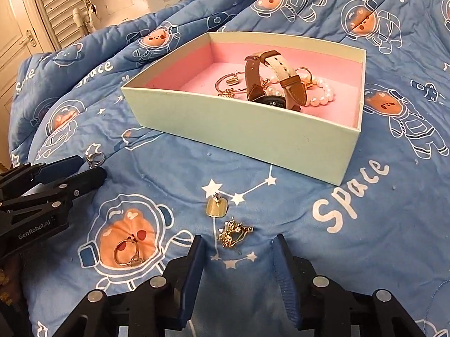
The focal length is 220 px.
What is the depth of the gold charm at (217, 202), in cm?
14.3
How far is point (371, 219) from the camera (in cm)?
11.6
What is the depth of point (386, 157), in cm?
14.0
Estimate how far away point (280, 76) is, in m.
0.138
